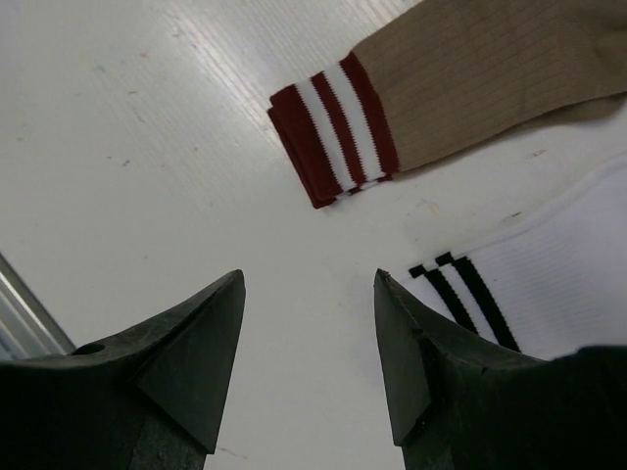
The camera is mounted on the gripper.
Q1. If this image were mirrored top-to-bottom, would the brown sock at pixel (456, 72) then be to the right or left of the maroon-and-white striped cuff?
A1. right

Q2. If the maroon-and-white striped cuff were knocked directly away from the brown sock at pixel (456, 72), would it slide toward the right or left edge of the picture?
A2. left

